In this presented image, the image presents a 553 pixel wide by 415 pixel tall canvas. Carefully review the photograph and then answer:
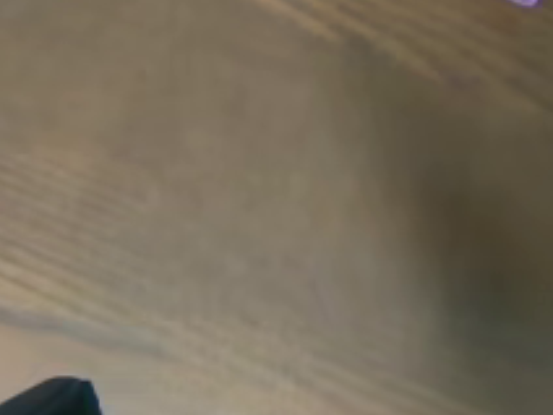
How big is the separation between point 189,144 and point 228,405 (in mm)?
128

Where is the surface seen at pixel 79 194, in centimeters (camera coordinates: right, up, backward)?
(-9.0, 0.7, -43.8)

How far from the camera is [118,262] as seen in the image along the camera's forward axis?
1.407 feet

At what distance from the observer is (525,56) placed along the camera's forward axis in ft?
1.502

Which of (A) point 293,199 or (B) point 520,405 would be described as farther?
(A) point 293,199

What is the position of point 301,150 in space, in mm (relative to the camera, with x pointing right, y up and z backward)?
(14, 29, -443)

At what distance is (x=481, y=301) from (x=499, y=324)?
1.5 centimetres

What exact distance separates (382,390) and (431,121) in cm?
14.0

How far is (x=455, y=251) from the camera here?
42.7cm

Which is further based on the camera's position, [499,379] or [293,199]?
[293,199]

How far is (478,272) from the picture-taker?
423 millimetres

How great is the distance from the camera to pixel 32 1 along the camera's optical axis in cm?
46.7

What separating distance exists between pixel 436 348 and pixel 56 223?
0.189m

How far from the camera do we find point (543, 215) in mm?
431

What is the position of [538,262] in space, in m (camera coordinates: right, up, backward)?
(0.134, -0.029, -0.424)

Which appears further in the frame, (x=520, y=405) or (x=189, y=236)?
(x=189, y=236)

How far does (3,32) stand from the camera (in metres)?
0.463

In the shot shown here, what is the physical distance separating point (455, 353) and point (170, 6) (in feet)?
0.767

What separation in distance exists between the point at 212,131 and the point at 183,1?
76mm

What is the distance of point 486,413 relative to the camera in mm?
404

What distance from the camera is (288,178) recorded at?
439 millimetres
